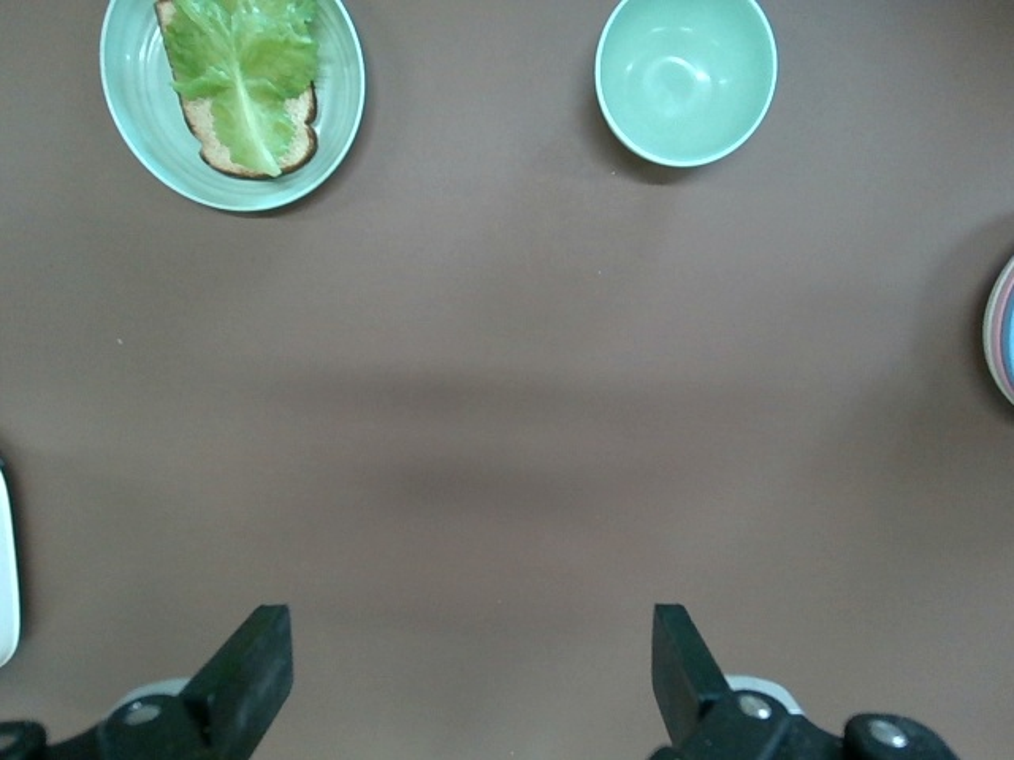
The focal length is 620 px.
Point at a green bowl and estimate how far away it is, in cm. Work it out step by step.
Pixel: (685, 78)
Endpoints: (594, 83), (777, 83)
Size in the image = 777 − 594 = 183 px
Actual size ≈ 13.5 cm
Depth = focal length × actual size ÷ size in the image = 620 × 13.5 ÷ 183 = 45.7 cm
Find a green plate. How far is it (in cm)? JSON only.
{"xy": [121, 81], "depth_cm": 47.2}
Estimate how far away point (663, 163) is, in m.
0.46
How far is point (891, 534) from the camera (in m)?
0.58
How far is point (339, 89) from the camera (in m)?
0.48
